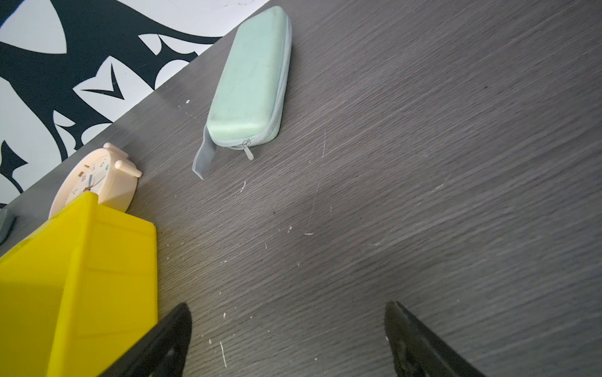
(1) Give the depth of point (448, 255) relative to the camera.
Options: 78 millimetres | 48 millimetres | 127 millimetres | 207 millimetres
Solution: 127 millimetres
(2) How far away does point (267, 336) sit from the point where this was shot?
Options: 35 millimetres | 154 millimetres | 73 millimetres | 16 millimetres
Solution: 154 millimetres
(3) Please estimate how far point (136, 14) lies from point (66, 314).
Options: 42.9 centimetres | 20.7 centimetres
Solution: 42.9 centimetres
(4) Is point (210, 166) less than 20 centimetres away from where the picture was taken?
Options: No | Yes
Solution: No
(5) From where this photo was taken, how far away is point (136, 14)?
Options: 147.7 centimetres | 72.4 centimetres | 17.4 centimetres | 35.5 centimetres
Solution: 35.5 centimetres
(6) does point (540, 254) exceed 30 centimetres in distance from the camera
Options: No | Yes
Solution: No
